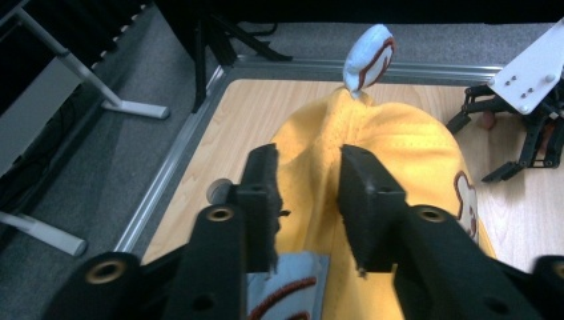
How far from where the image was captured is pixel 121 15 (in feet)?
6.908

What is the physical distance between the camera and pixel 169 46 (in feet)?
6.290

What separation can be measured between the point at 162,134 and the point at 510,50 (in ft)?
5.340

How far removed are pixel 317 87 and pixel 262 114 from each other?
0.115 metres

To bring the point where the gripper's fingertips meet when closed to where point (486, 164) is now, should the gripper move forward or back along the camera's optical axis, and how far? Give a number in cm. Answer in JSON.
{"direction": "forward", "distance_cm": 27.9}

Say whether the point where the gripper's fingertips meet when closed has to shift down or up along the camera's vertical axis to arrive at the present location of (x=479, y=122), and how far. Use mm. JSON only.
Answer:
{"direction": "up", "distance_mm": 64}

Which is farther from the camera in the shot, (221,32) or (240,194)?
(221,32)

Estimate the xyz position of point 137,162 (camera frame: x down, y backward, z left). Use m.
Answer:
(0.008, -1.444, 0.725)

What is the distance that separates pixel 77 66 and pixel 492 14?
1899 millimetres

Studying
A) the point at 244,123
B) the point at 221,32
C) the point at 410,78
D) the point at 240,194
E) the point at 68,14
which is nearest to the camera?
the point at 240,194

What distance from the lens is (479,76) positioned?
3.840 feet

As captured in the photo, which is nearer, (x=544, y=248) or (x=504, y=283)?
(x=504, y=283)

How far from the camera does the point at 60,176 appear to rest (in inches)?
60.49

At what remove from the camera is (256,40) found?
57.98 inches

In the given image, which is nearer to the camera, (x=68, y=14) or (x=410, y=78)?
(x=410, y=78)

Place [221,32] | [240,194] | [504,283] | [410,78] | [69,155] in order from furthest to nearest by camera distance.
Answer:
[69,155], [221,32], [410,78], [240,194], [504,283]

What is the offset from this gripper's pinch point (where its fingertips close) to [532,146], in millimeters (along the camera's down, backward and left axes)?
(-24, -216, -279)

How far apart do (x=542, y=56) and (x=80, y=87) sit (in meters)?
2.338

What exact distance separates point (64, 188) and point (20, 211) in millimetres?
254

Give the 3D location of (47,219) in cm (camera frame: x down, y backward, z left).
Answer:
(28.9, -140.8, 115.5)

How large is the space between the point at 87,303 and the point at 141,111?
1.712m

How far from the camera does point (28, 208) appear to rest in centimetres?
147.5

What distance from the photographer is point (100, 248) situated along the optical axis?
1238mm

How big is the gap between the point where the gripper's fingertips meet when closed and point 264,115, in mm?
445

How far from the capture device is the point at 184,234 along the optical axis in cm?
46.1

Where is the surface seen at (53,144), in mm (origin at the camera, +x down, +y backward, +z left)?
(-93, -1693, 1349)

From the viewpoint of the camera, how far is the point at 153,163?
1.413 meters
